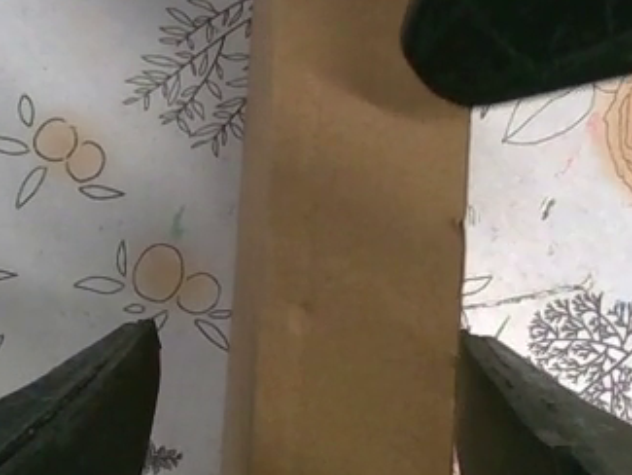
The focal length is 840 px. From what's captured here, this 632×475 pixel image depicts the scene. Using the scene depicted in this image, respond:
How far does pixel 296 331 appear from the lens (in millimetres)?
104

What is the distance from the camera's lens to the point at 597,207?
0.199m

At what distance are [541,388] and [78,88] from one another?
121 mm

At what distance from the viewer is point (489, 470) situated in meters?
0.120

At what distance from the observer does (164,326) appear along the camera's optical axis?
18.5 cm

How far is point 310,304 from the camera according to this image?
10.4 centimetres

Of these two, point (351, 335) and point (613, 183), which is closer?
point (351, 335)

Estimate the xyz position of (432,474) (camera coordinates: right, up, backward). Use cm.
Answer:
(1.5, -3.0, -10.6)

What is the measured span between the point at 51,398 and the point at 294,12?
2.26 inches

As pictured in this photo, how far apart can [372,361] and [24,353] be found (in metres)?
0.104

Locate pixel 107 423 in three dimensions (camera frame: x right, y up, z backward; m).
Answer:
(-0.030, -0.027, -0.122)

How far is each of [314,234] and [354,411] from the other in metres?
0.023

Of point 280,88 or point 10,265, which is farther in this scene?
point 10,265

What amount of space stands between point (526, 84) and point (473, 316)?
0.379 feet

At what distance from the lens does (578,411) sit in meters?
0.105

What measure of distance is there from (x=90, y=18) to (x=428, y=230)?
0.113 meters

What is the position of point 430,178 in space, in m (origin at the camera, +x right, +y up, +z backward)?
(0.014, 0.007, -0.105)

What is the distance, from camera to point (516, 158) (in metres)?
0.197

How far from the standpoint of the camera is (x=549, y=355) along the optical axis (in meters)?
0.196

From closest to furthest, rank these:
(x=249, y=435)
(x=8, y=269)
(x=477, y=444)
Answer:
(x=249, y=435) < (x=477, y=444) < (x=8, y=269)

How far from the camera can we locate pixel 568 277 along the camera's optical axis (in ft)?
0.648

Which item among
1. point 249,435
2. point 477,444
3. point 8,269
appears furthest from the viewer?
point 8,269
